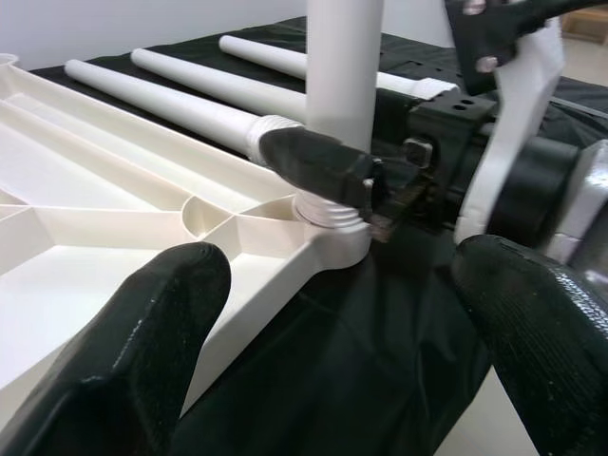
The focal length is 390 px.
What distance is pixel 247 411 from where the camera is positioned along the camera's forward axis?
0.513 ft

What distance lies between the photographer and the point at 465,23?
0.12 m

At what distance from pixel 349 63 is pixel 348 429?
0.14 m

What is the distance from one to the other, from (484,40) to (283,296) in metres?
0.13

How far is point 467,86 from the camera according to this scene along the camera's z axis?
13.5 cm

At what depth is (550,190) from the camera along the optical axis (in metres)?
0.12

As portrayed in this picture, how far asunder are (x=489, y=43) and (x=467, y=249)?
67 millimetres

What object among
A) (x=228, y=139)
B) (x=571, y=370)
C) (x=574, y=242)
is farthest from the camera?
(x=228, y=139)

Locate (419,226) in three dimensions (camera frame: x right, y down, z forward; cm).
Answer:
(4.8, 0.1, 17.5)

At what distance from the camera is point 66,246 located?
201 mm

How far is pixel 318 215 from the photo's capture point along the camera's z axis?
0.19 m

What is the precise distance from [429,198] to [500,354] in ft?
0.27

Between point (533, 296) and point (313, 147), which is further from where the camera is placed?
point (313, 147)

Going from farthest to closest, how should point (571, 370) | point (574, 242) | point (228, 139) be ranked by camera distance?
point (228, 139) → point (574, 242) → point (571, 370)

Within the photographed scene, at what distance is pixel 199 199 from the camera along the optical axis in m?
0.20

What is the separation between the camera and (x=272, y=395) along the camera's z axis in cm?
16.2

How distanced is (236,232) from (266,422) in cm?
8.7

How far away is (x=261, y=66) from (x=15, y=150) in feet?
0.98

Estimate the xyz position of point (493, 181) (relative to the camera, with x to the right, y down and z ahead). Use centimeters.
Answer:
(6.1, -1.4, 13.2)

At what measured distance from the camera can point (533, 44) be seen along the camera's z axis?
11.5cm

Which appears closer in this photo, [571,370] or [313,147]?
[571,370]

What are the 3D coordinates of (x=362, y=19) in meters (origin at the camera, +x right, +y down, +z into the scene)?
(0.018, -0.075, 0.142)
